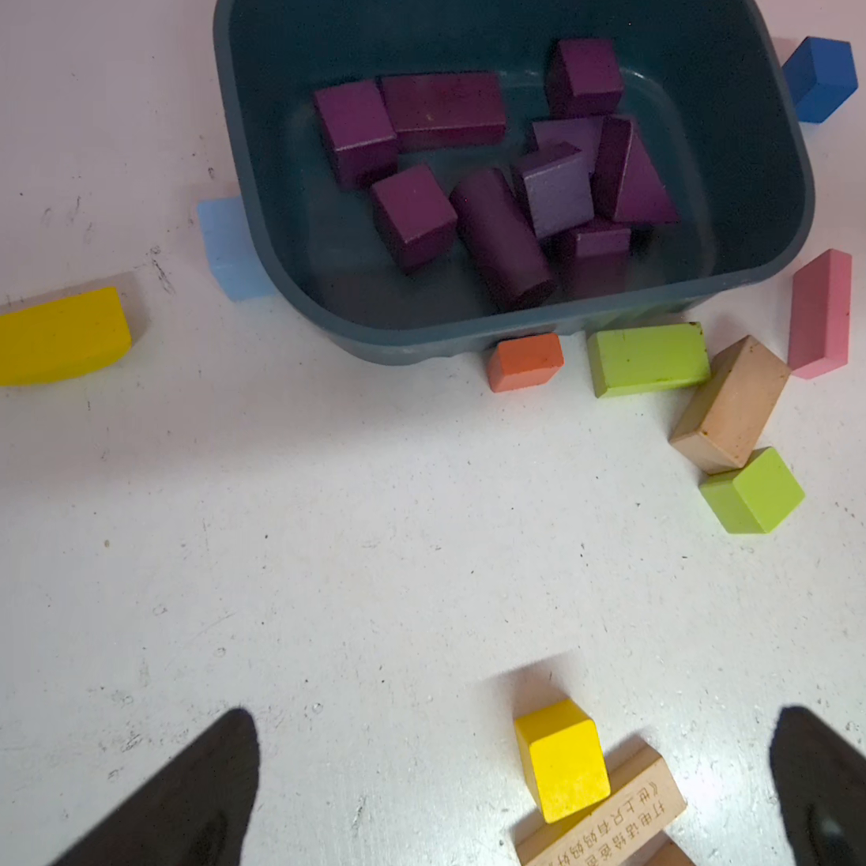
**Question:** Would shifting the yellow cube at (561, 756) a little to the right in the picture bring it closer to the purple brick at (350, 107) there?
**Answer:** no

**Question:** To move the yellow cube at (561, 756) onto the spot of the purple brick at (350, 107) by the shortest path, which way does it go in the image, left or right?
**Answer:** left

